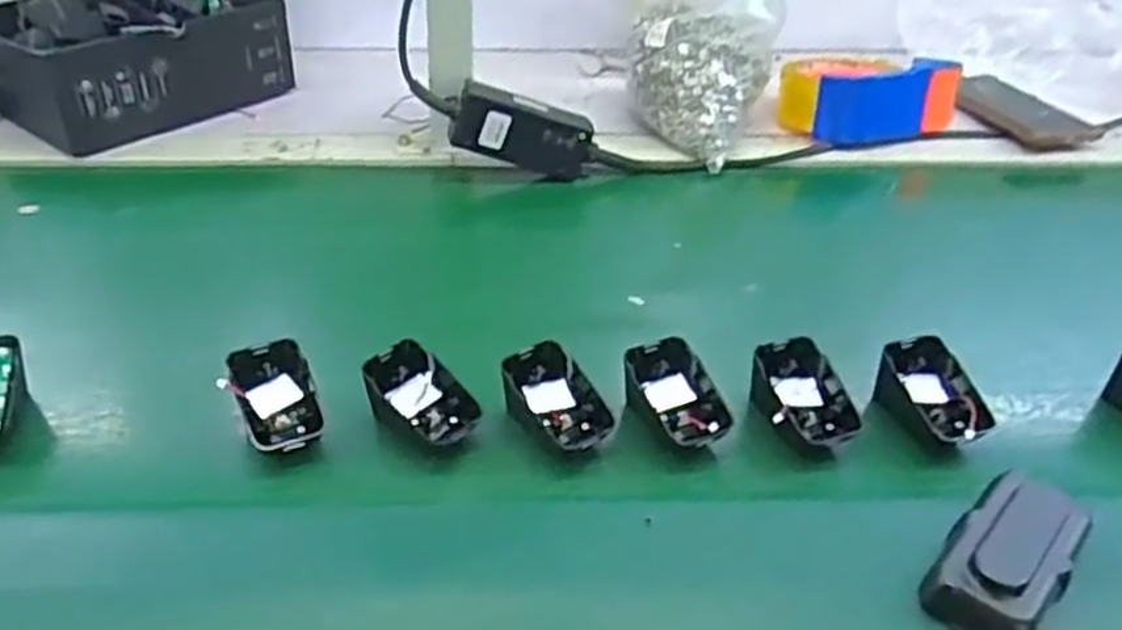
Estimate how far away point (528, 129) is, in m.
0.740
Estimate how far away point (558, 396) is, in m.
0.508
